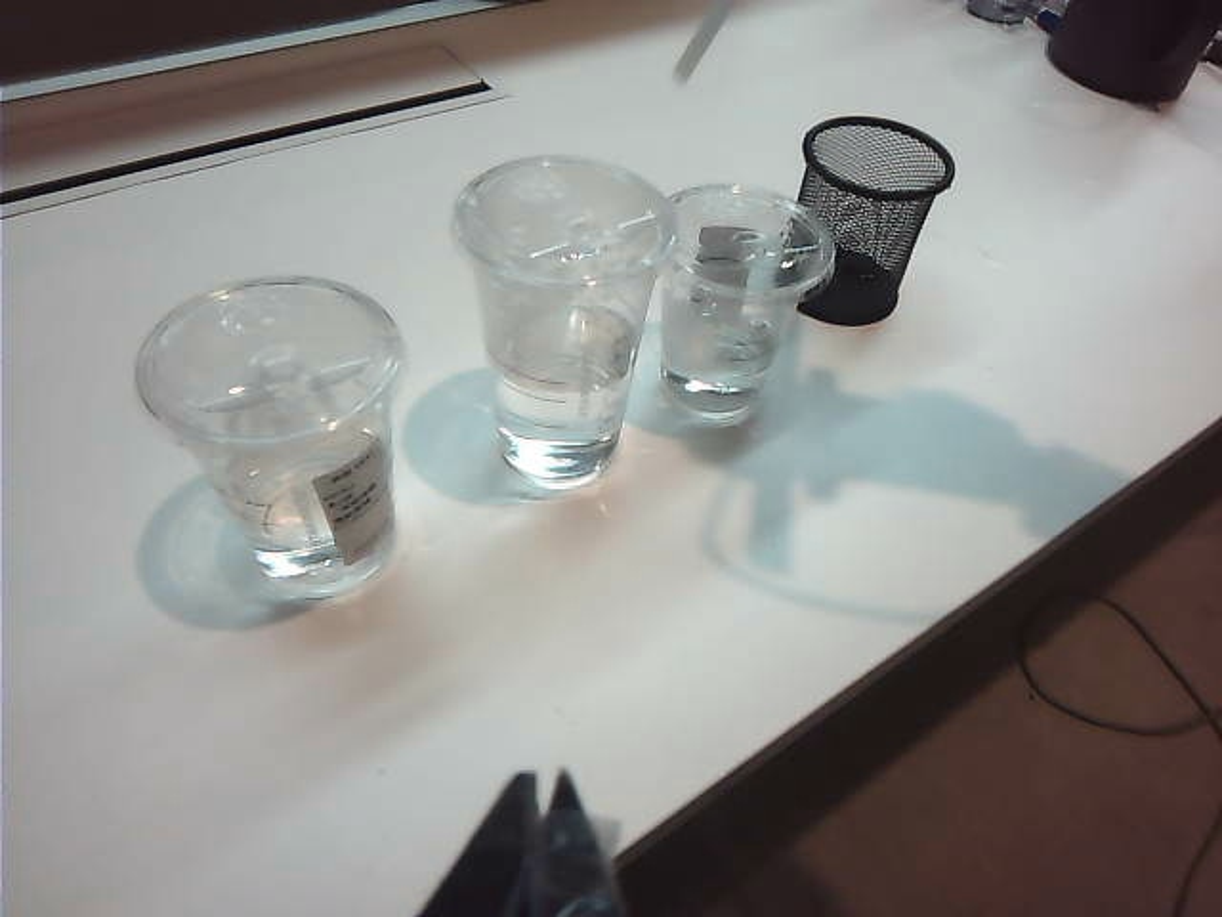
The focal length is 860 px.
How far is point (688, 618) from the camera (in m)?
0.412
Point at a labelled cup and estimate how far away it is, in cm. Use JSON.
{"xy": [270, 373], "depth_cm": 32.3}
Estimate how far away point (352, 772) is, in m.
0.351
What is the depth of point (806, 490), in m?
0.472
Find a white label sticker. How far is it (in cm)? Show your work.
Pixel: (354, 495)
Endpoints: (326, 515), (389, 491)
Apparent span = √((389 - 326)² + (515 - 491)²) = 67 px
True span ≈ 2.9 cm
Distance from the camera = focal length · true span / apparent span = 860 · 2.9 / 67 = 37.2 cm
